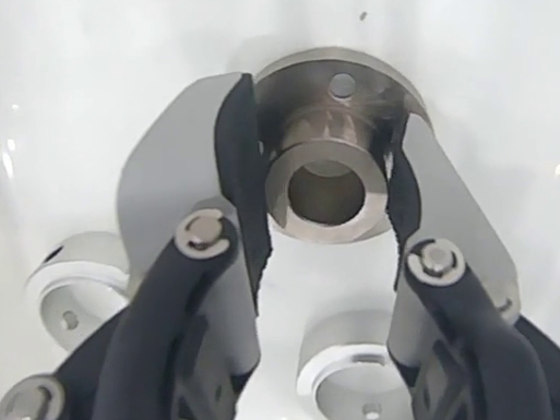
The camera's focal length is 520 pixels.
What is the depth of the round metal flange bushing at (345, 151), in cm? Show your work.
True span ≈ 4.8 cm
Endpoints: (335, 49), (354, 240)
Apparent span = √((354 - 335)² + (240 - 49)²) = 192 px
Distance = focal length · true span / apparent span = 520 · 4.8 / 192 = 13.0 cm
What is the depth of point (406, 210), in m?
0.107
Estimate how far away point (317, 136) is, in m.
0.120
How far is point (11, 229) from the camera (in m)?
0.170
